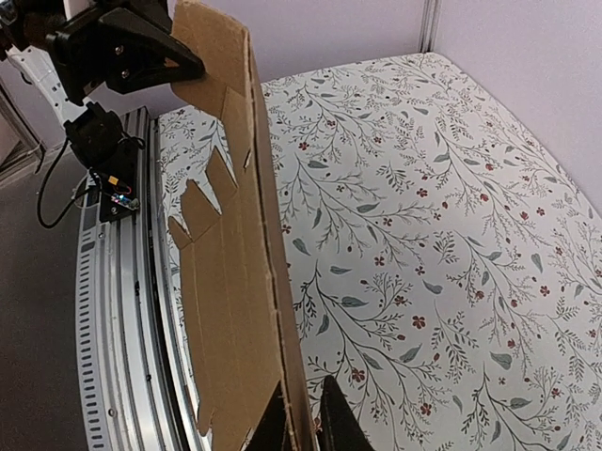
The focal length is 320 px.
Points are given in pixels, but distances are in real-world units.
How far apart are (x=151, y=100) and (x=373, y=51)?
1.812 ft

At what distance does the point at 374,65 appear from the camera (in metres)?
0.668

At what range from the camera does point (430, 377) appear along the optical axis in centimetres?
31.6

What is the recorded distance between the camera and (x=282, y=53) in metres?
0.648

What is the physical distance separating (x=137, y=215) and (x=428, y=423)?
1.632ft

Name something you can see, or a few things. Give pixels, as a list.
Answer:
- cardboard (235, 282)

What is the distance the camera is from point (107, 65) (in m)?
0.176

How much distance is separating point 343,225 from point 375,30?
1.784ft

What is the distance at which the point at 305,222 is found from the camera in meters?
0.443

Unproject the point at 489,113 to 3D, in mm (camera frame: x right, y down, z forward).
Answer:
(387, -229, 560)

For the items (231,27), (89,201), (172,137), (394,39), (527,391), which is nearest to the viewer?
(231,27)

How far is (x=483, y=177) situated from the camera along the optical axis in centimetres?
46.8

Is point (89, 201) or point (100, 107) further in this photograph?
point (89, 201)

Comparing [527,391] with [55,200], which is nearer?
[527,391]

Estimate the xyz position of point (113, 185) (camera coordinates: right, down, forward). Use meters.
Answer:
(-0.321, -0.065, 0.479)

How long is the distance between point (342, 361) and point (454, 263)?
0.638 feet

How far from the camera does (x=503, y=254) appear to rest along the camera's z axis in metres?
0.391

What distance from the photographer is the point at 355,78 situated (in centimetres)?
63.9
